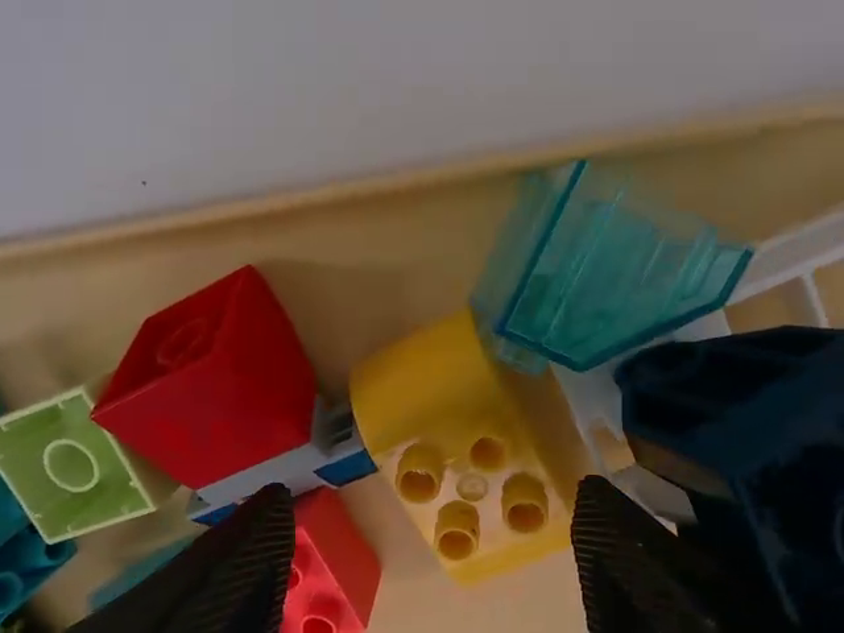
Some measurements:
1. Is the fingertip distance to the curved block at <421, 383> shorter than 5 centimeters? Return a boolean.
true
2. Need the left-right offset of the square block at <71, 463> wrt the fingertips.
8.4 centimeters left.
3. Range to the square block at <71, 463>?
Around 11.8 centimeters.
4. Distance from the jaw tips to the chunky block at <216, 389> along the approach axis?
Close to 1.4 centimeters.
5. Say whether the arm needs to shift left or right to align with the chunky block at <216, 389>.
From what I can see, left.
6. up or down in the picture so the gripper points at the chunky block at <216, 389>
Shift up.
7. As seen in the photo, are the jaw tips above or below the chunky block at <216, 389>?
In the photo, the jaw tips are below the chunky block at <216, 389>.
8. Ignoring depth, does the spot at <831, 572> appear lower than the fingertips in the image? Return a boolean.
True.
